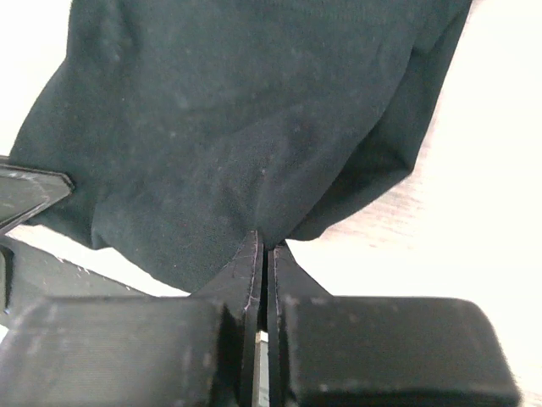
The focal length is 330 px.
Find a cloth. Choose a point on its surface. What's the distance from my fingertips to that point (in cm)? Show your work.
Where the fingertips would meet: at (266, 243), depth ~ 14.9 cm
Cloth: at (201, 122), depth ~ 19.5 cm
Ahead = object depth - fingertip depth = 19.5 - 14.9 = 4.6 cm
Right of the fingertips ~ -3.9 cm
Down from the fingertips ~ -6.5 cm
Straight-line distance = sqrt(ahead**2 + right**2 + down**2) = sqrt(4.6**2 + (-3.9)**2 + (-6.5)**2) = 8.9 cm
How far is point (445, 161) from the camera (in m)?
0.187
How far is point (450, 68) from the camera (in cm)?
17.9
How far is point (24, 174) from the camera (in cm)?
17.9
